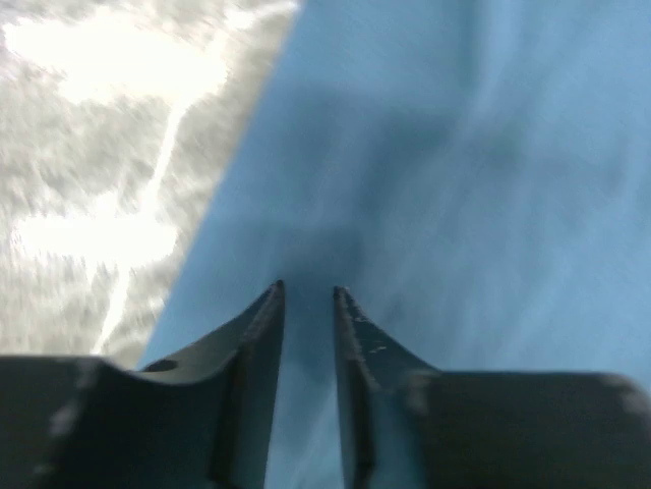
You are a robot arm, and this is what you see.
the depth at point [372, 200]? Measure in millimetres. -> 158 millimetres
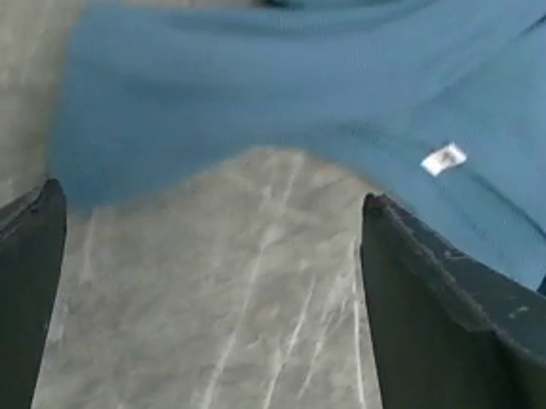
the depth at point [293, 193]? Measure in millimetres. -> 302 millimetres
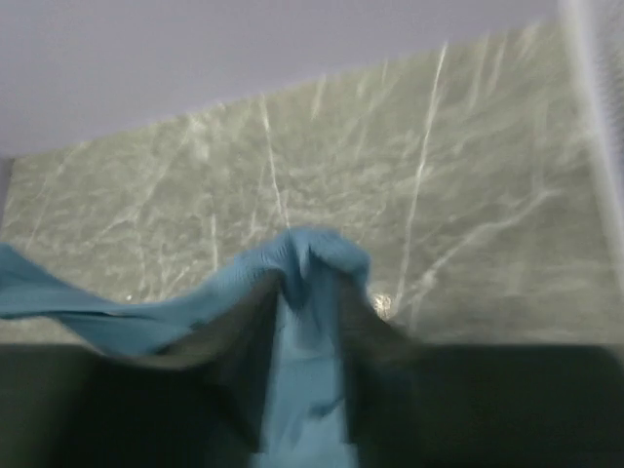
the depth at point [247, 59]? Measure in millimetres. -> 465 millimetres
